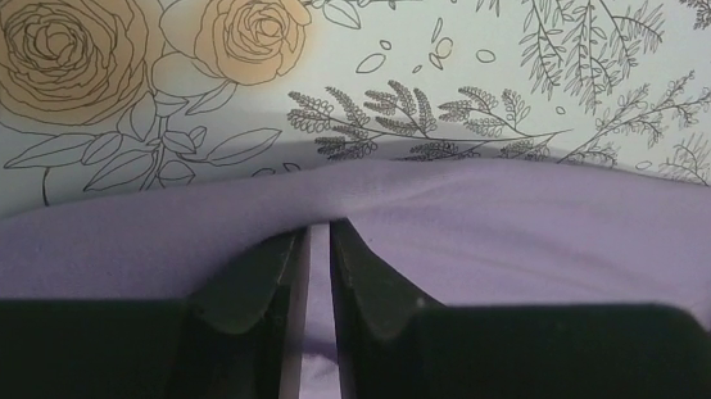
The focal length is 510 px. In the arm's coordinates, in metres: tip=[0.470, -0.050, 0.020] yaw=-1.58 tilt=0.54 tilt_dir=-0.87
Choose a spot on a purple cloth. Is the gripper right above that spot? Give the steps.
Purple cloth: at (481, 231)
Spot straight below the gripper: (315, 219)
Gap right in the picture ≈ 0.072 m
Gap up in the picture ≈ -0.031 m
Picture right, in the arm's axes = (cos(yaw), sin(yaw)) = (cos(-1.58), sin(-1.58)) = (-0.009, -1.000)
Picture up, in the arm's axes = (-sin(yaw), cos(yaw)) = (1.000, -0.009)
Move = gap right × picture right + gap up × picture up = 0.072 × (-0.009, -1.000) + (-0.031) × (1.000, -0.009) = (-0.032, -0.072) m
Target = tip + move = (0.470, -0.050) + (-0.032, -0.072) = (0.438, -0.122) m
Distance to move = √((-0.032)² + (-0.072)²) = 0.079 m
Lined up (within 0.02 m)? 0.079 ≥ 0.02, so no
